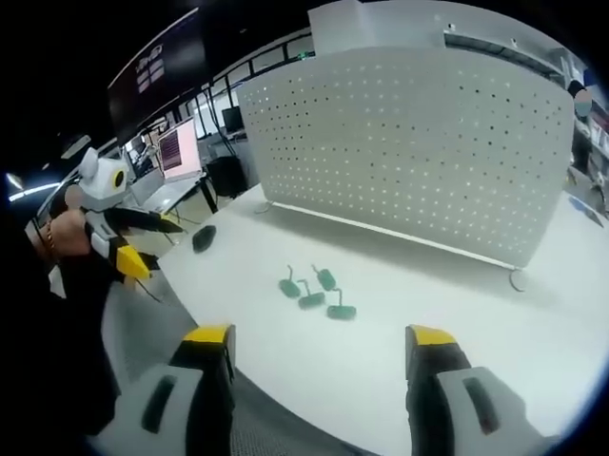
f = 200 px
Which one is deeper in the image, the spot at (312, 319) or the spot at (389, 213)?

the spot at (389, 213)

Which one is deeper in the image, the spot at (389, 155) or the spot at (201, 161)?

the spot at (201, 161)

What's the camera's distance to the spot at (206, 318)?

~314mm

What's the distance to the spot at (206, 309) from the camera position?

~331mm

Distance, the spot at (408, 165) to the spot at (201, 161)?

~700mm

